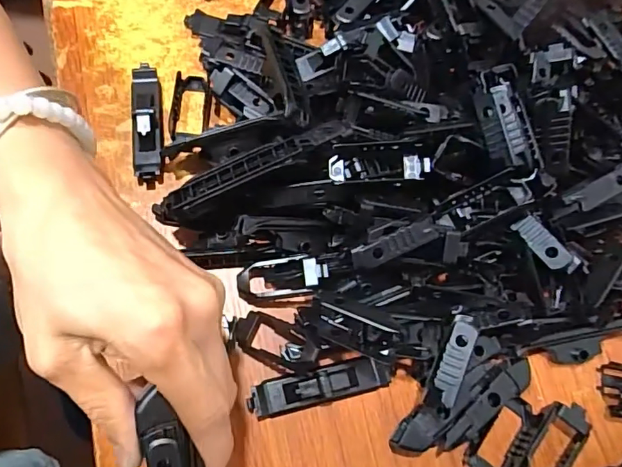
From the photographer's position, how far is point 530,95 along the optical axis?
0.273 metres

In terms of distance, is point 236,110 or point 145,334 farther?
point 236,110

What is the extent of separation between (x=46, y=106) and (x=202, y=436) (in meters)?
0.139

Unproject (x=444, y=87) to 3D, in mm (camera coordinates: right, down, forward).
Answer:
(83, -92, 319)

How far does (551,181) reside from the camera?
0.911 feet

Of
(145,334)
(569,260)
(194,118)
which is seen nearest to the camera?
(145,334)

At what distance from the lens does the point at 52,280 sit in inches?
6.16

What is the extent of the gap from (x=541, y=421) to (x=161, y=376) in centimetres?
21.4

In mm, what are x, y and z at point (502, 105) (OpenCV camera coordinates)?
(100, -68, 269)

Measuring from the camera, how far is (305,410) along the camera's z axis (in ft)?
0.865

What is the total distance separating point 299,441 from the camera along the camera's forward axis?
0.257 m

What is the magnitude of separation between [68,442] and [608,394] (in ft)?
1.640

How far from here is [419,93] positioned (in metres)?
0.289

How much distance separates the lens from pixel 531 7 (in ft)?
0.991

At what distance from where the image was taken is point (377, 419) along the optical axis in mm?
268

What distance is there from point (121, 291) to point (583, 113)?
266 mm

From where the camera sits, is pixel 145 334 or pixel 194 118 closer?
pixel 145 334

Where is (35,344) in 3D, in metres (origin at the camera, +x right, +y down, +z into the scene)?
(-0.096, 0.039, 0.158)

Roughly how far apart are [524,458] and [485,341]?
63 mm

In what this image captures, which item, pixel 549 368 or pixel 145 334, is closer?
pixel 145 334

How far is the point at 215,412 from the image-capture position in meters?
0.166

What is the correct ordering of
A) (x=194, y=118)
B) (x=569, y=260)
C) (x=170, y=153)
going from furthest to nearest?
(x=194, y=118) > (x=170, y=153) > (x=569, y=260)
